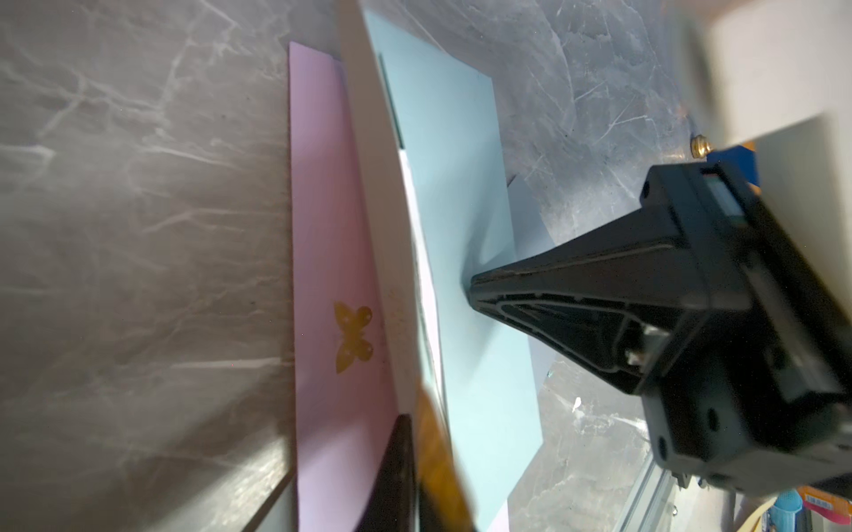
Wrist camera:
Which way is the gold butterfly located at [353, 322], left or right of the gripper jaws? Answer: From what I can see, left.
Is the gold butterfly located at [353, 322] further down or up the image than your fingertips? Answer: In the image, the gold butterfly located at [353, 322] appears further up.
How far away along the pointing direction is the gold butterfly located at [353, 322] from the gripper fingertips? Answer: 1.5 in or so.
